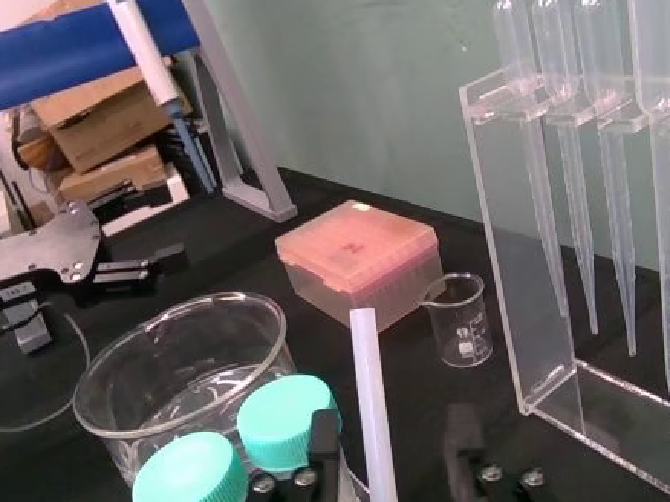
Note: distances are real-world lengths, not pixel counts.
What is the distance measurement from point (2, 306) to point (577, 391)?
14.15 inches

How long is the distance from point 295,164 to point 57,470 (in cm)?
114.8

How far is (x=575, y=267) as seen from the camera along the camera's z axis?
44.2 cm

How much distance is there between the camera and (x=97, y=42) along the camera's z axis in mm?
585

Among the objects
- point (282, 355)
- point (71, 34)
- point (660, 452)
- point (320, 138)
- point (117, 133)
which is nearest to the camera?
point (282, 355)

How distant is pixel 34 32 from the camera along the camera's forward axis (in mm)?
561

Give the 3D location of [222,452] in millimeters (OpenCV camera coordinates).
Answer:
(-36, 64, 197)

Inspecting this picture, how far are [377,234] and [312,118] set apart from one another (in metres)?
0.89

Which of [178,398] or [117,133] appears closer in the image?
[178,398]

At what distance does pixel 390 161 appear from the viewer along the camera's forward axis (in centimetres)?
112.9

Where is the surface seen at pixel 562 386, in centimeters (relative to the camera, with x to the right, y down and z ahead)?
(12.7, 7.5, 33.4)

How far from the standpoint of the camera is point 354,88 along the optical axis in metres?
1.11

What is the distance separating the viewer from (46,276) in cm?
39.9

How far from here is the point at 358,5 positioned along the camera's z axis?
3.195ft

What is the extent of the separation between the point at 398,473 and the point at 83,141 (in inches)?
67.74

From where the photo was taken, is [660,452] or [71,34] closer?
[660,452]

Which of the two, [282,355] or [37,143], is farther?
[37,143]

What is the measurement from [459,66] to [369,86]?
9.65 inches

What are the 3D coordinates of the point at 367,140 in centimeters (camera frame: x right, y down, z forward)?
(6.4, -21.6, 116.0)

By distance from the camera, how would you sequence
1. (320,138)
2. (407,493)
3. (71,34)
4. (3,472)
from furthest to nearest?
1. (320,138)
2. (71,34)
3. (3,472)
4. (407,493)

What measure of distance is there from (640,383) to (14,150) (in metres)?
2.30

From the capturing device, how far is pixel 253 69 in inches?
56.56

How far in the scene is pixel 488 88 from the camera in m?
0.26
